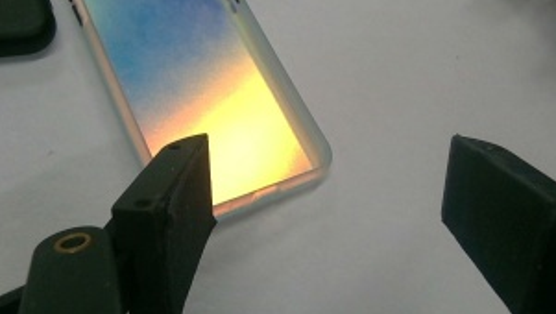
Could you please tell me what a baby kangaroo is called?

A baby kangaroo is called a joey.

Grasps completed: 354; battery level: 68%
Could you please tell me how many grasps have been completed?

354 grasps

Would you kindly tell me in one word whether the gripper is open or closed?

Open

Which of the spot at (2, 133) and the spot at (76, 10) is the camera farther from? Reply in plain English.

That's the spot at (76, 10).

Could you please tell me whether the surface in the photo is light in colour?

Yes, the surface is a pale grey or white.

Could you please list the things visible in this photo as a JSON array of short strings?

["iridescent phone case", "black gripper jaws", "dark rounded object", "pale tabletop"]

